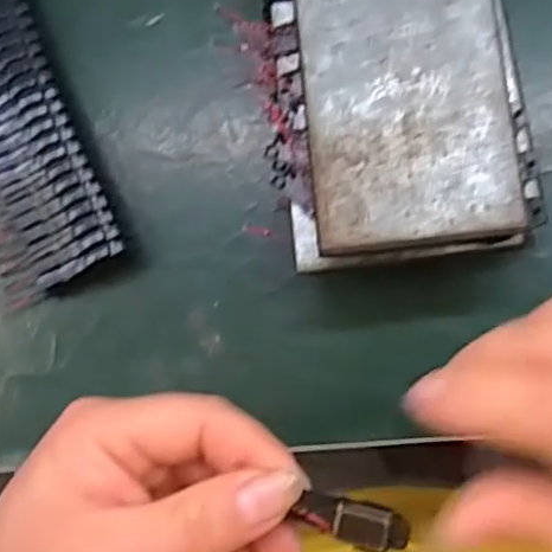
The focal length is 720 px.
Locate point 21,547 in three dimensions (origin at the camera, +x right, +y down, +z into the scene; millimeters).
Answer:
(-70, 76, 220)

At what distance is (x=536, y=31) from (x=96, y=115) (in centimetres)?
18.6

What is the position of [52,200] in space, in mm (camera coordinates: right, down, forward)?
(-86, -30, 297)

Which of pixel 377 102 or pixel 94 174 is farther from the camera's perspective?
pixel 94 174

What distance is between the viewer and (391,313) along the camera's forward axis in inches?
11.31

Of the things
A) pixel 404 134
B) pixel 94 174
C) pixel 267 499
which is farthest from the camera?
pixel 94 174

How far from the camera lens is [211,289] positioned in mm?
296

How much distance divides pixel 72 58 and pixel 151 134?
0.160ft

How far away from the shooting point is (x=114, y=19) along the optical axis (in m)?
0.315

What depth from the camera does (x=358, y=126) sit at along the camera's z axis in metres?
0.243

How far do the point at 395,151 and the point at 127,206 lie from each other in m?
0.119

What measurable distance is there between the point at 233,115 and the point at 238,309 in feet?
0.263

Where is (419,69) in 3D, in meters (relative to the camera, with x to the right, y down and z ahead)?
(0.050, -0.072, 0.242)

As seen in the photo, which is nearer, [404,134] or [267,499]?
[267,499]

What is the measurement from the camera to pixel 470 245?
0.238 meters

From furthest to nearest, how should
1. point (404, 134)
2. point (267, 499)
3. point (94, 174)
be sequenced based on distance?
point (94, 174)
point (404, 134)
point (267, 499)

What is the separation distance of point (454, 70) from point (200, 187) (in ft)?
0.373

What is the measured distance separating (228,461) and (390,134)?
118mm

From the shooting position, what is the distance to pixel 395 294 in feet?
0.943

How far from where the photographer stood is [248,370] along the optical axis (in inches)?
11.34

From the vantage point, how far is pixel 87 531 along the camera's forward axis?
217 millimetres

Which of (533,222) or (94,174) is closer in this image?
(533,222)

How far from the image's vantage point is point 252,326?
29.0 cm
